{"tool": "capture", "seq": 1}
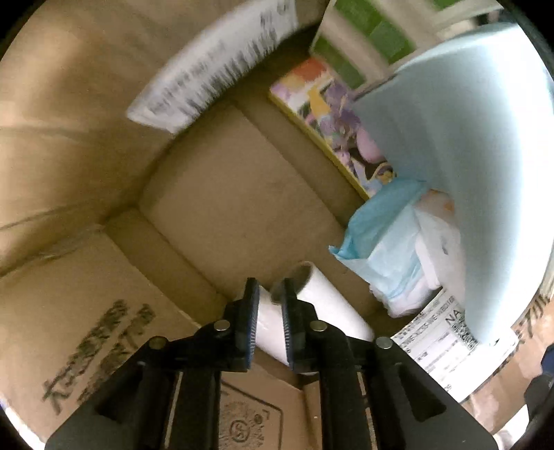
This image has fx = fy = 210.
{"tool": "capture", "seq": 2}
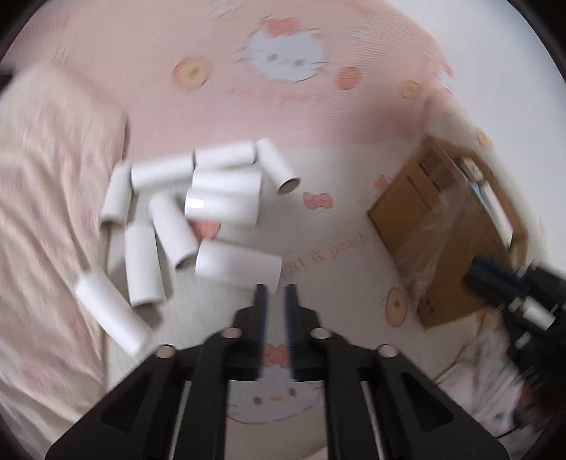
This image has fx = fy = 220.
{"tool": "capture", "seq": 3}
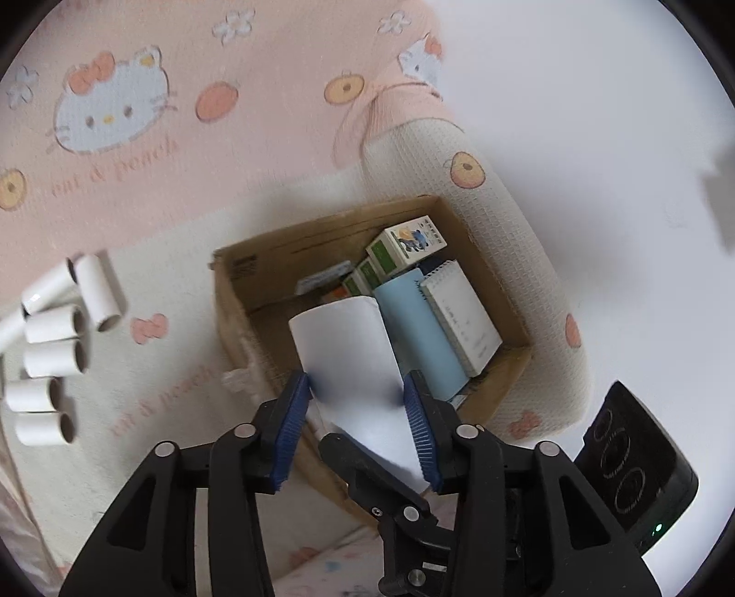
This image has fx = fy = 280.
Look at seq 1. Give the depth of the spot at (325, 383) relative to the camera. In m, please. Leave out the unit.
0.045
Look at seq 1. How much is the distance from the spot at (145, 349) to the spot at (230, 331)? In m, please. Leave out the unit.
0.033
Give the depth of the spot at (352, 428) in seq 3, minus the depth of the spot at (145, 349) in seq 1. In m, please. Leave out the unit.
0.061
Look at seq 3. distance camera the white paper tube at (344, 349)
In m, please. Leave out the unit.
0.120
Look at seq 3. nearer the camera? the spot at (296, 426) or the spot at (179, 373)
spot at (296, 426)
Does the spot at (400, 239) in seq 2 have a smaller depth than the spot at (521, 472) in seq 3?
No.
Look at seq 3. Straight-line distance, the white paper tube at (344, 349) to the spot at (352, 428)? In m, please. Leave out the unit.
0.036
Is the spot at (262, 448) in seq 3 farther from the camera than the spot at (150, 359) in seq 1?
Yes.
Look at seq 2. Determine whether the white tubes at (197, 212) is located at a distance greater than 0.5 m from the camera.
No.
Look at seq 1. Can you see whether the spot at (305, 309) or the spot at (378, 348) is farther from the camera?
spot at (305, 309)
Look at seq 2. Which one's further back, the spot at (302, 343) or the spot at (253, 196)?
spot at (253, 196)
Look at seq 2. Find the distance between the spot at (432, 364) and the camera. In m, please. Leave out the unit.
0.224
